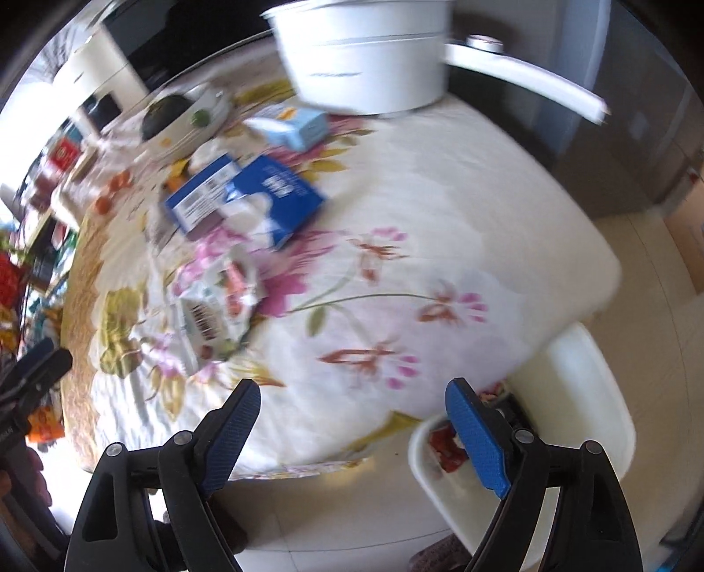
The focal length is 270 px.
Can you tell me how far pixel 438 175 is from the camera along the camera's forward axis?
0.232m

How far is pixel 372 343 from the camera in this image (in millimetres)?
186

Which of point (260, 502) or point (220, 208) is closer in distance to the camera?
point (220, 208)

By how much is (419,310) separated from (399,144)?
19.3 cm

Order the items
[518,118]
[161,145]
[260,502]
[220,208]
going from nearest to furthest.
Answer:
1. [220,208]
2. [161,145]
3. [518,118]
4. [260,502]

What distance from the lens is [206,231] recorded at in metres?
0.252

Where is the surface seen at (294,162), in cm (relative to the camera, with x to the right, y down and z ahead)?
(-6.8, -16.7, 27.0)

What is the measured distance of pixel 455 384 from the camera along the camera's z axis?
10.0 centimetres

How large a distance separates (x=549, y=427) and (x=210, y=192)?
575 mm

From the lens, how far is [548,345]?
0.555 ft

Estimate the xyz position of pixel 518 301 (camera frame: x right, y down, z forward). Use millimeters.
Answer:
(124, -6, 179)

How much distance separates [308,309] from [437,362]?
0.101 meters

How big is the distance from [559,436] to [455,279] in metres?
0.350

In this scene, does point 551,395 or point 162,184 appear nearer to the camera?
point 162,184

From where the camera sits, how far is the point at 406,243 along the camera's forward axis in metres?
0.210

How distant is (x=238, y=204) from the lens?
0.225 m

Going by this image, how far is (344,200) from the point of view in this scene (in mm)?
236

